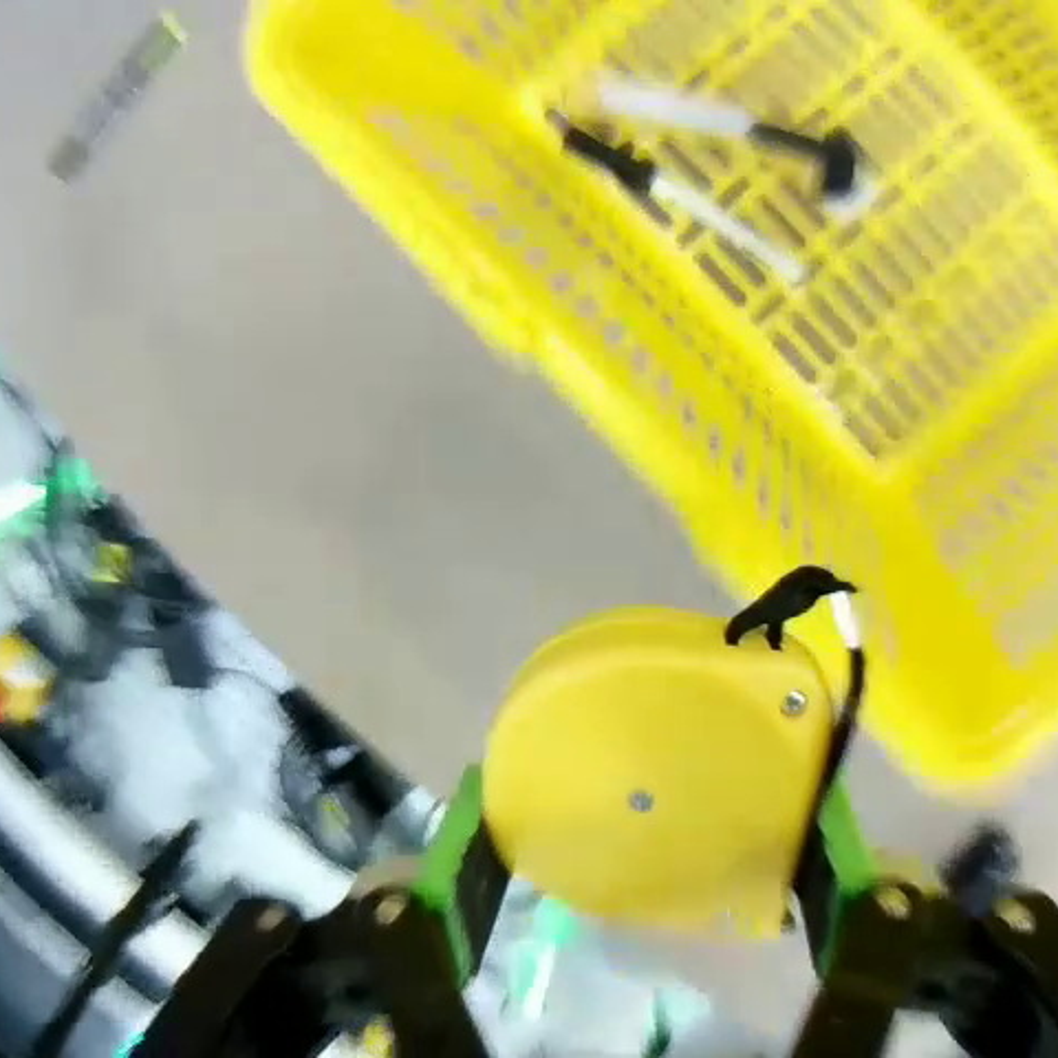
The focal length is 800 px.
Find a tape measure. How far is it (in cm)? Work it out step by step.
Location: (644, 763)
Opposite edges: (492, 727), (811, 806)
Size in pixels = √((811 − 492)² + (806 − 727)²) = 329 px
Physical size ≈ 4.9 cm
Distance from the camera = focal length × physical size / size in pixels = 800 × 4.9 / 329 = 11.9 cm
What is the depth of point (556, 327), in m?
0.22
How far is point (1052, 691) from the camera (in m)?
0.24
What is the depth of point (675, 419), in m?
0.24
